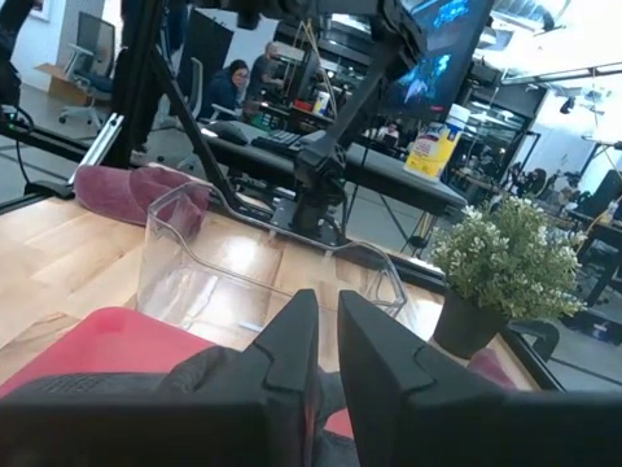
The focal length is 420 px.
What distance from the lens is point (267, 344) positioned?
7.2cm

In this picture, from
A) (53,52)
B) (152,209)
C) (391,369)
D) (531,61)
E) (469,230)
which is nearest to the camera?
(391,369)

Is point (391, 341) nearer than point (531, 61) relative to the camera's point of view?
Yes

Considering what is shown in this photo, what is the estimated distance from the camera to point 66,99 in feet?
12.663

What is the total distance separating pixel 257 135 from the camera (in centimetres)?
131.0

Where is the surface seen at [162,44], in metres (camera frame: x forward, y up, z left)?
(0.712, 0.327, 0.258)

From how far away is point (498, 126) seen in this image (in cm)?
498.2

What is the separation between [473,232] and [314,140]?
335 millimetres

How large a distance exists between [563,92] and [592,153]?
0.759 metres

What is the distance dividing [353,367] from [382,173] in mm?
1015

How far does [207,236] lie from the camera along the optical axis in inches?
25.48

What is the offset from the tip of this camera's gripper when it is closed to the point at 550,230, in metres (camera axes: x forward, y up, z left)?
(0.400, 0.023, -0.280)

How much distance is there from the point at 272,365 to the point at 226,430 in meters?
0.031

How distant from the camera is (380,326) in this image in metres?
0.083

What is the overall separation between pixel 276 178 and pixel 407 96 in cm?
45.2

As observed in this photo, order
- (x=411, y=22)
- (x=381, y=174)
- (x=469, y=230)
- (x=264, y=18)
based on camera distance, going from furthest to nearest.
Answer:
1. (x=381, y=174)
2. (x=411, y=22)
3. (x=264, y=18)
4. (x=469, y=230)

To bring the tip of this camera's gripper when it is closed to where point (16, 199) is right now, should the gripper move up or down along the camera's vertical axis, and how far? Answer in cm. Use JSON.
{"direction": "up", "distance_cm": 6.6}

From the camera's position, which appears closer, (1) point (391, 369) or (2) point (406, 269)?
(1) point (391, 369)

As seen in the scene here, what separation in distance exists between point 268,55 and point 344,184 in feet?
11.530

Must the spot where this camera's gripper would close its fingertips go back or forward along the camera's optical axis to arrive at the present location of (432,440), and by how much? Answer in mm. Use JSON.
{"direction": "back", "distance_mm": 53}

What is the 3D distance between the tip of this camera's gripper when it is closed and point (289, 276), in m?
0.514

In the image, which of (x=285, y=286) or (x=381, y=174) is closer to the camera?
(x=285, y=286)

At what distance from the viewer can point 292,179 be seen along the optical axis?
1132 millimetres

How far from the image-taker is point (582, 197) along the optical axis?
461.9 cm

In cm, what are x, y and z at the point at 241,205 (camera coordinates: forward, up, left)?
(78.2, 5.2, 13.1)

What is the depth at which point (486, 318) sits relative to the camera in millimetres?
537

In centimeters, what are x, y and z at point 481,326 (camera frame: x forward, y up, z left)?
(54.7, -12.0, -21.9)
